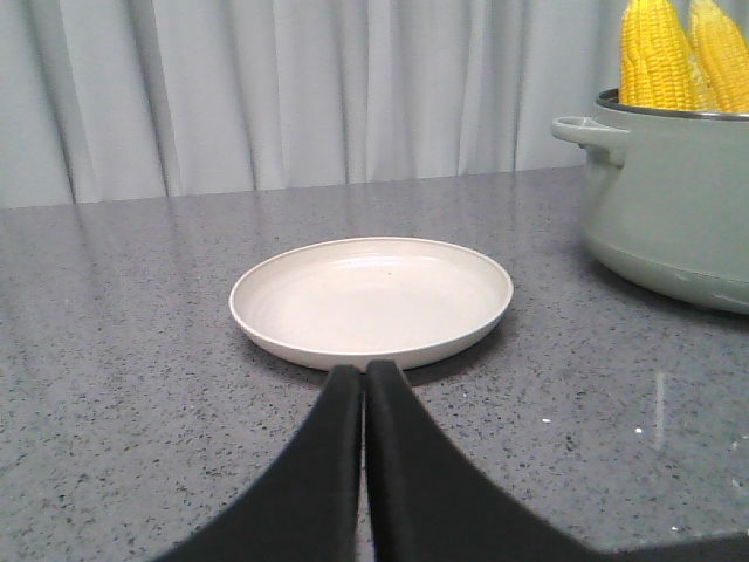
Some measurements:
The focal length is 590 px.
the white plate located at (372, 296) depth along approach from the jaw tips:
11.8 in
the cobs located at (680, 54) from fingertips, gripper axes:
right 9.3 in, up 2.0 in, forward 13.6 in
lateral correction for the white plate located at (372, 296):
right 0.5 in
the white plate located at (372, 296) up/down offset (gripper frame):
down 4.7 in
